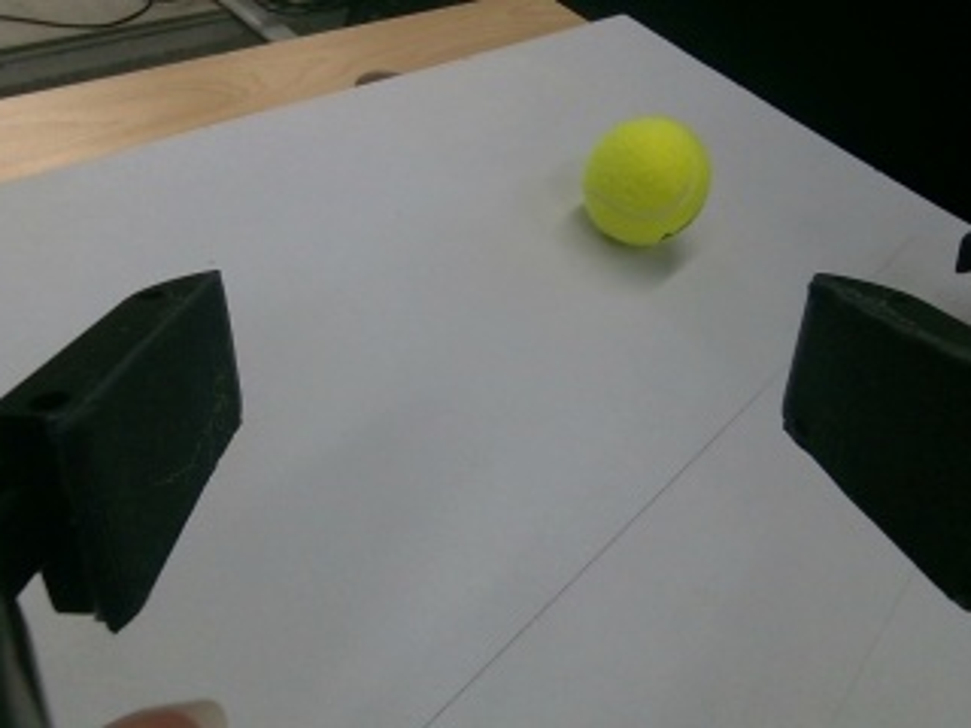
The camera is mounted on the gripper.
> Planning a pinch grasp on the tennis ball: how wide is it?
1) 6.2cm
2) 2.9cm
1) 6.2cm
